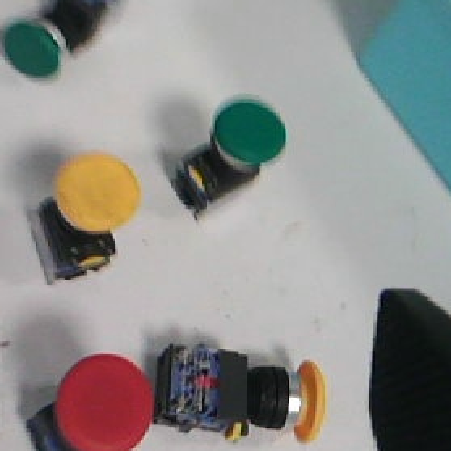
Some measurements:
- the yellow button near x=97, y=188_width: 36 millimetres
